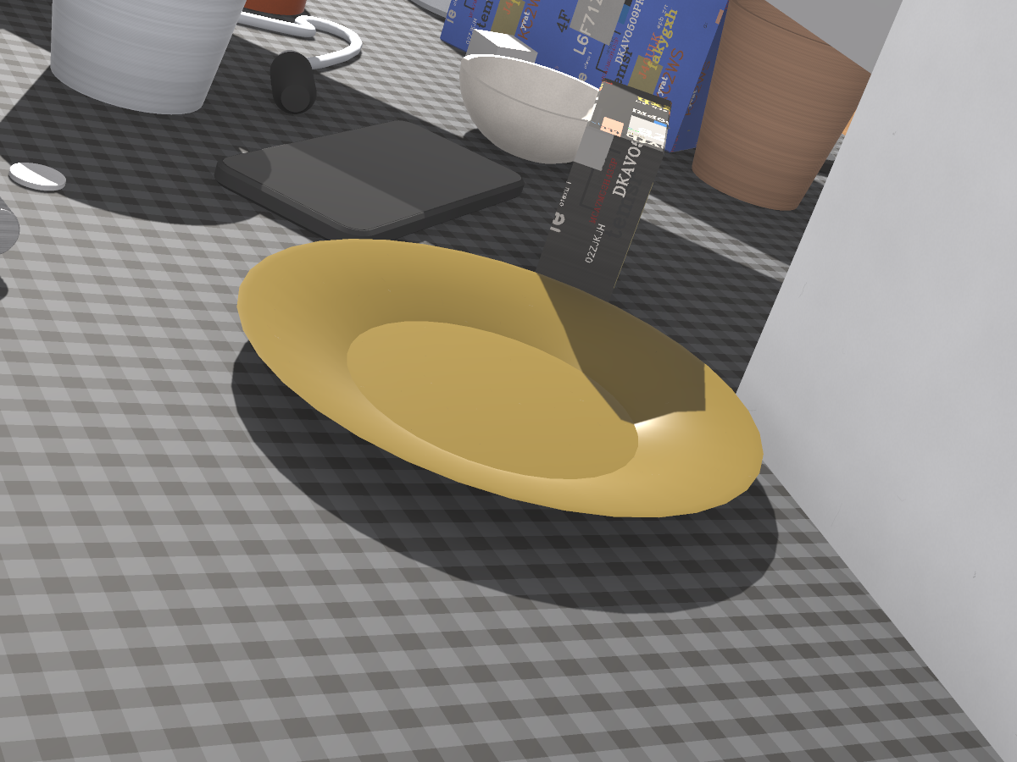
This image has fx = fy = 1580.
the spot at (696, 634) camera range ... 16.2 inches.
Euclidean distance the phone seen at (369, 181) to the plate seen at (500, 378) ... 5.7 inches.
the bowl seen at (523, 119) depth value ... 27.8 inches.
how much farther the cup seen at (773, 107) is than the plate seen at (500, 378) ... 10.2 inches.
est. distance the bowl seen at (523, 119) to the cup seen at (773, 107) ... 5.3 inches.
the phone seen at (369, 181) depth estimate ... 24.3 inches.
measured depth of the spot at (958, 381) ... 17.2 inches.
